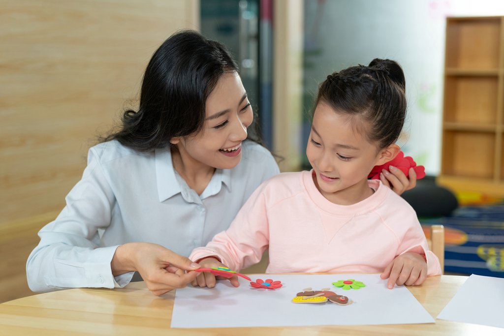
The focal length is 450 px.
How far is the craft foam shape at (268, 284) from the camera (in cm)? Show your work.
Endpoints: (250, 283), (281, 284)
Physical size: about 6.1 cm
Apparent size = sqrt((281 - 250)^2 + (284 - 283)^2) = 31 px
Distance from the camera = focal length * physical size / apparent size = 450 * 6.1 / 31 = 88.5 cm
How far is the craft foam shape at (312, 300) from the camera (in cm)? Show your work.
Endpoints: (292, 299), (327, 299)
Physical size: about 6.3 cm
Apparent size = 327 - 292 = 35 px
Distance from the camera = focal length * physical size / apparent size = 450 * 6.3 / 35 = 81.0 cm
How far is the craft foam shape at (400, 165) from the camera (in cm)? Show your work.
Endpoints: (368, 174), (425, 173)
Physical size: about 14.6 cm
Apparent size = sqrt((425 - 368)^2 + (174 - 173)^2) = 57 px
Distance from the camera = focal length * physical size / apparent size = 450 * 14.6 / 57 = 115.3 cm
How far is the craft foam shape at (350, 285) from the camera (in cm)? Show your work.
Endpoints: (333, 285), (363, 283)
Physical size: about 5.8 cm
Apparent size = sqrt((363 - 333)^2 + (285 - 283)^2) = 30 px
Distance from the camera = focal length * physical size / apparent size = 450 * 5.8 / 30 = 87.0 cm
